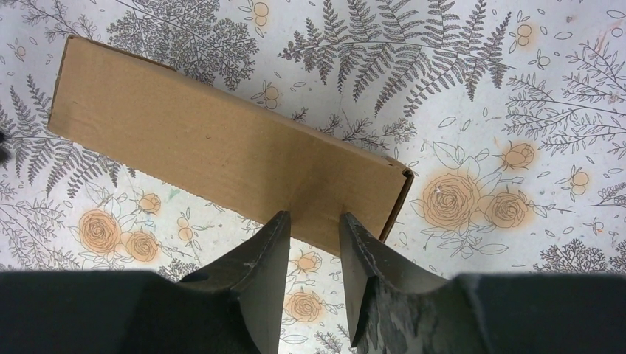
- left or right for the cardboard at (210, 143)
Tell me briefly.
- The cardboard? left.
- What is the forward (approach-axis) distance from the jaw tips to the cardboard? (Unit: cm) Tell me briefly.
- That'd be 2.9 centimetres.
